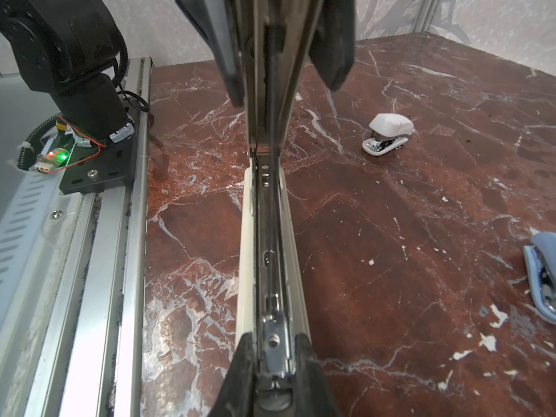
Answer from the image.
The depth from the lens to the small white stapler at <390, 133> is 27.1 centimeters.
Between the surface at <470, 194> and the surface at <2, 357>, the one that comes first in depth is the surface at <2, 357>.
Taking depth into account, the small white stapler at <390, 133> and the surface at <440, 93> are 21.9 centimeters apart.
